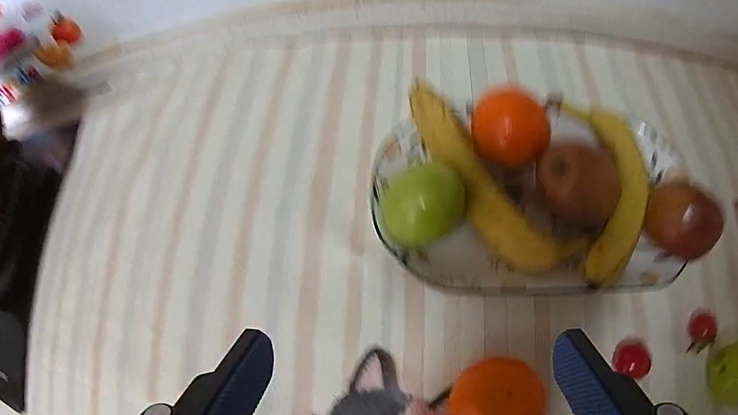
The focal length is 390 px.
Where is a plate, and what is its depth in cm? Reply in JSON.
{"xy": [459, 261], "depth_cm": 28.4}
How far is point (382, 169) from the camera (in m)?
0.300
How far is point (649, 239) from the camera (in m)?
0.258
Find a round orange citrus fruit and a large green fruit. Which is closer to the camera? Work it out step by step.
Round orange citrus fruit: pixel (498, 398), depth: about 21.3 cm
Large green fruit: pixel (424, 201), depth: about 24.8 cm
Depths: 21.3 < 24.8
Closer to the camera: round orange citrus fruit
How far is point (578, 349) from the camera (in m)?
0.098
